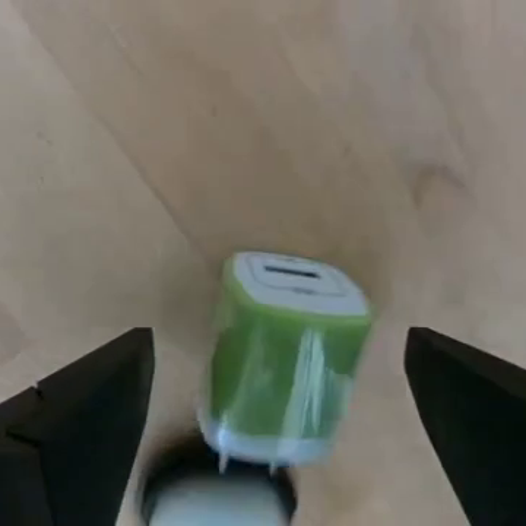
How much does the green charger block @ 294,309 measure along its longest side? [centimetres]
4.5 cm

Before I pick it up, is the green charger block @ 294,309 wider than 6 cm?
no

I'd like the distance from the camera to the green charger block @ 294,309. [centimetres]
9.1 cm

